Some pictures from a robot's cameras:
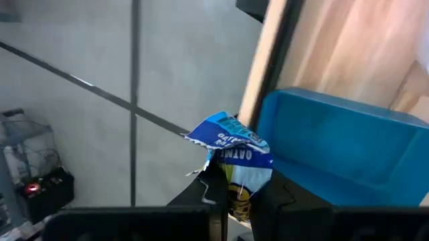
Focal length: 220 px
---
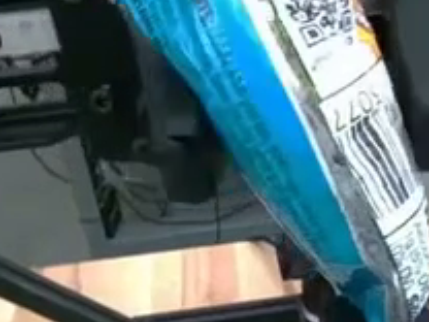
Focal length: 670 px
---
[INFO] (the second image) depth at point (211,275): 692mm
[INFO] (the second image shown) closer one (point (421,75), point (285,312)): point (421,75)
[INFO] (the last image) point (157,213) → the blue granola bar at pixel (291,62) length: 1840mm
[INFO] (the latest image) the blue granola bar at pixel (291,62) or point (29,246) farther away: point (29,246)
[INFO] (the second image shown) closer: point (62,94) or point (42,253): point (62,94)
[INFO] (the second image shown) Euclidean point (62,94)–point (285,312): 462mm
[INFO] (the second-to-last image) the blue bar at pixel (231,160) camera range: 81mm
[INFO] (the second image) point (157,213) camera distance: 1910mm
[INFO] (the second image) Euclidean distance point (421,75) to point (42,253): 2107mm
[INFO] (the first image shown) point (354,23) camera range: 249mm
